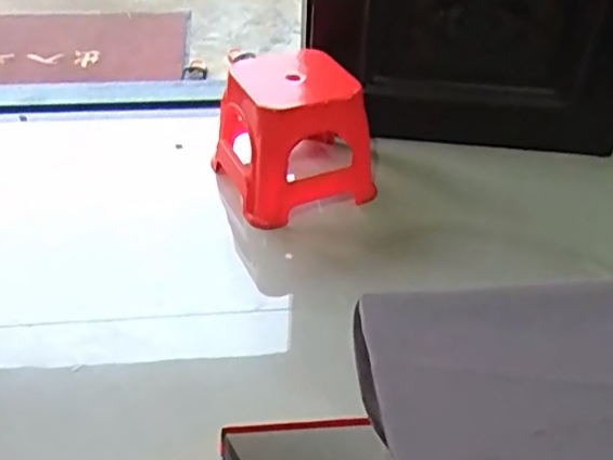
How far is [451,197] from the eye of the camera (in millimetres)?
1770

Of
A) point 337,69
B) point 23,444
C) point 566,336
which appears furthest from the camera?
point 23,444

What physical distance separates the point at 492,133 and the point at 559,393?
1259 millimetres

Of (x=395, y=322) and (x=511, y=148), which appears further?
(x=511, y=148)

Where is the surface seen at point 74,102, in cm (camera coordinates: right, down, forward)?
(-72.0, -39.5, 201.8)

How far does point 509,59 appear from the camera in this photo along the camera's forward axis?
4.864 feet

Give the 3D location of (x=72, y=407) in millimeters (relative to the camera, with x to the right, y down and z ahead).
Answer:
(-730, 553, 2027)

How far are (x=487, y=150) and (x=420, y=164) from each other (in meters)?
0.175

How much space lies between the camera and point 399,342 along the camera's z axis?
0.528 m

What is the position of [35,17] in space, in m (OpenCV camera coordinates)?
(-1.074, -0.840, 2.576)

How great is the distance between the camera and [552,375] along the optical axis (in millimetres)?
482

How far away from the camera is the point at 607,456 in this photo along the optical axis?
0.434m

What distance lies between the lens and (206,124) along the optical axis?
1.697 metres

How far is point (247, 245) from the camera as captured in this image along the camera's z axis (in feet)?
5.405

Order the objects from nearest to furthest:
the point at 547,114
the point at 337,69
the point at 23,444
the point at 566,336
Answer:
1. the point at 566,336
2. the point at 337,69
3. the point at 547,114
4. the point at 23,444

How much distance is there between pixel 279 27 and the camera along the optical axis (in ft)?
8.329

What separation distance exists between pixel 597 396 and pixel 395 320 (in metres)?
0.160

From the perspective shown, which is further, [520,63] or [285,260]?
[285,260]

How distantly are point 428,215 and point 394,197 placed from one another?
0.114m

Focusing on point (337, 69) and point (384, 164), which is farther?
point (384, 164)

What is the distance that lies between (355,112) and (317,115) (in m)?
0.094

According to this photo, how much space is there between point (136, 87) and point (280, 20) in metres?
0.780

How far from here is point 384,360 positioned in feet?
1.677
